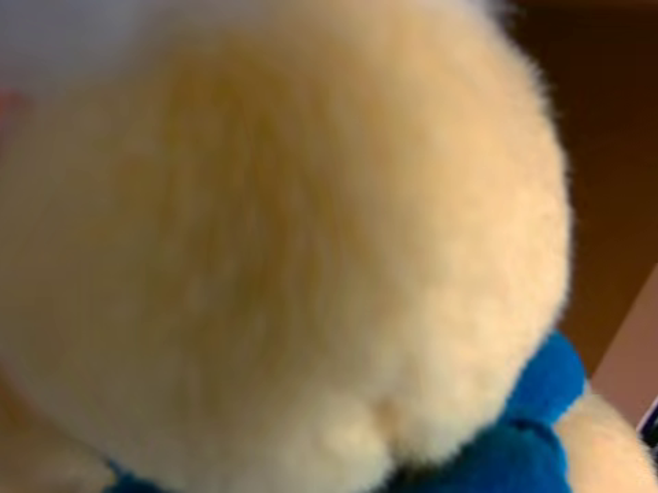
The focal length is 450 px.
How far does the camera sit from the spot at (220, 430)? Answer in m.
Close to 0.058 meters.
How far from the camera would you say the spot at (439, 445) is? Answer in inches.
Its depth is about 2.4 inches.
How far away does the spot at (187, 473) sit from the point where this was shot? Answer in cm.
5.8 centimeters from the camera.
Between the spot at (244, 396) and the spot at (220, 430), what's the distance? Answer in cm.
The distance is about 0.6 centimeters.
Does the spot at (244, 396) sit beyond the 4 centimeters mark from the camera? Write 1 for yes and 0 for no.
1
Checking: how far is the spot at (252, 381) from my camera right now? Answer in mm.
That's 57 millimeters.
